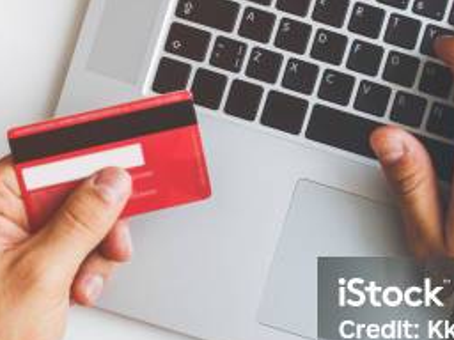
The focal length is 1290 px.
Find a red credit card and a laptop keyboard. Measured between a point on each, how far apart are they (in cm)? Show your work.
Red credit card: pixel (119, 146), depth ≈ 60.0 cm
Laptop keyboard: pixel (380, 61), depth ≈ 64.0 cm
Gap across the image ≈ 13.4 cm
Depth gap = 64.0 - 60.0 = 4.0 cm
Straight-line distance = √(gap across the image² + depth gap²) = √(13.4² + 4.0²) = 14.0 cm
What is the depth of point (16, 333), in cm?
59.1
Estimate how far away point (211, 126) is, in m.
0.641
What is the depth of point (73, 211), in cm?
58.9
